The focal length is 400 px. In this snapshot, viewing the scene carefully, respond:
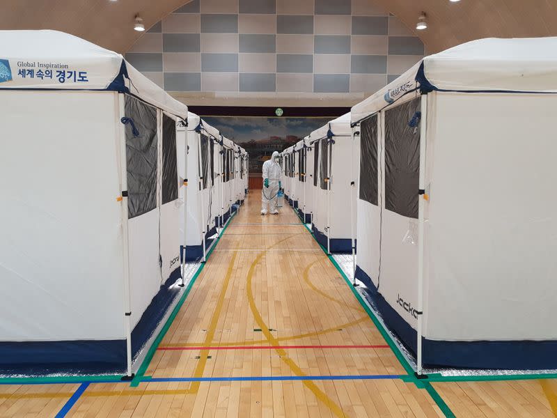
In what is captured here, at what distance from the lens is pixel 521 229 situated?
283 cm

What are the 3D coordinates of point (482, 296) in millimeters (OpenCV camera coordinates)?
(1456, 625, 2891)

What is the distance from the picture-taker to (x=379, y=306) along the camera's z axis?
3.96 m

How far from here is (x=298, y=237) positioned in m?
8.28

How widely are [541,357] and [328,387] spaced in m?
1.59

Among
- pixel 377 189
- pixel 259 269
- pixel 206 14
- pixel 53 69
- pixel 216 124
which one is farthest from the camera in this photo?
pixel 216 124

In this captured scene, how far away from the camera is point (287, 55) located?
53.2ft

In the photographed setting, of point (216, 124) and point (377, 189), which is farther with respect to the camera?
point (216, 124)

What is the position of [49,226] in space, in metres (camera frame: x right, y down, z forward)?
(-1.57, 0.12, 2.77)

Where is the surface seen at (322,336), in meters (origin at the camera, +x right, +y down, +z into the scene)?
(0.39, 1.14, 3.60)

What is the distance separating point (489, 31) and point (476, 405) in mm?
12649

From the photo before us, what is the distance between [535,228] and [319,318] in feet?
6.75

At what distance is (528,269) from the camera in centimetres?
288

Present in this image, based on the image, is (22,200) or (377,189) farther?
(377,189)

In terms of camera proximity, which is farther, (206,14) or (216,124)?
(216,124)

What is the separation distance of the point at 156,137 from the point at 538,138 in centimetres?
308

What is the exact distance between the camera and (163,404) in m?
2.57

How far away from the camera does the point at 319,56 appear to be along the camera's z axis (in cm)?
1623

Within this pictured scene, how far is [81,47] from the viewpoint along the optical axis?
104 inches

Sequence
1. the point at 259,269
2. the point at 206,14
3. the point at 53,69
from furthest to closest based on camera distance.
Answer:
the point at 206,14, the point at 259,269, the point at 53,69

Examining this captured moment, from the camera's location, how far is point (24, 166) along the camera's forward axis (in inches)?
107

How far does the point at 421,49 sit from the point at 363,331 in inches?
620

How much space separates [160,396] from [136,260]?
40.1 inches
